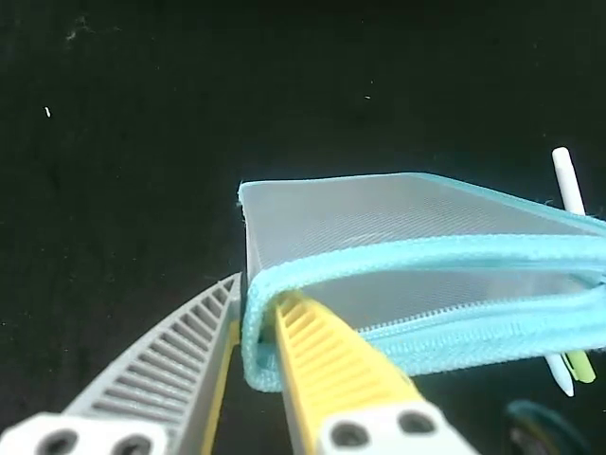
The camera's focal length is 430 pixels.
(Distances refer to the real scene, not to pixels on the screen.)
Please determine how far apart the point at (549, 78) and the point at (503, 51) are. Tell me briefly.
=> Best guess: 4.2 centimeters.
Tell me how far into the scene the point at (503, 51) sits, measured from the camera. Tell me briefly.
=> Somewhere near 32.9 centimeters.
Which one is farther, camera-wise: the point at (57, 401) or the point at (330, 396)? Tell me briefly.
=> It's the point at (57, 401).
How far off is the point at (57, 401) from the point at (261, 107)? Tell me briefly.
=> Best guess: 24.6 centimeters.
